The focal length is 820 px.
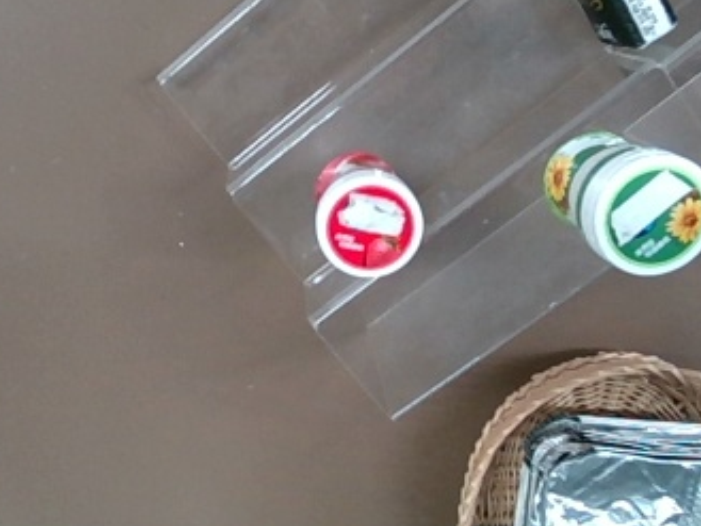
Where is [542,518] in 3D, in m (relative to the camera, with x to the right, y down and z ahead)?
(0.134, 0.180, 0.590)

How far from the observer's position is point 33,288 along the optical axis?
59.5 cm

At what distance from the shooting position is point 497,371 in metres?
0.639

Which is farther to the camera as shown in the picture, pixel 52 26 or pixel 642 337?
pixel 642 337

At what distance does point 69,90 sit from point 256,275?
18.7 cm

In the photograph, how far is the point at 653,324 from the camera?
636mm

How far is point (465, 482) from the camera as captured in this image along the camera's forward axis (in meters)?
0.628

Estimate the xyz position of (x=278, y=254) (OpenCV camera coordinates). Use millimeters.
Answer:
(-53, -6, 597)

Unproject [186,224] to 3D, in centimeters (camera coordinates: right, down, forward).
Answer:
(-11.9, -2.8, 58.9)

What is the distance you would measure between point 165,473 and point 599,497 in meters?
0.329

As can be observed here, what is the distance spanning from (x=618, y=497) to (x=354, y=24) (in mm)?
388

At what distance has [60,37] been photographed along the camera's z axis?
54.6 cm

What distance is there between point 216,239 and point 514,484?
279mm

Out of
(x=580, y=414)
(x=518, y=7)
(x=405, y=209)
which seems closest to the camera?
(x=405, y=209)

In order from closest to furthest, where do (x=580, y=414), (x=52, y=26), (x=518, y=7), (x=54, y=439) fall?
(x=518, y=7), (x=52, y=26), (x=580, y=414), (x=54, y=439)

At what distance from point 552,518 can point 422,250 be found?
0.887 feet

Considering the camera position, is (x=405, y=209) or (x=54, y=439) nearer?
(x=405, y=209)

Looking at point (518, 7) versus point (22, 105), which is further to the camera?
point (22, 105)

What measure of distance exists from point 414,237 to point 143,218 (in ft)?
0.792

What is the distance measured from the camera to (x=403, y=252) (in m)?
0.431

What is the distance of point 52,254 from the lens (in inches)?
23.16

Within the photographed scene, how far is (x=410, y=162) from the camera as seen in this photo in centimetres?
50.4

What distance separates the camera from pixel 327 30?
0.557 meters
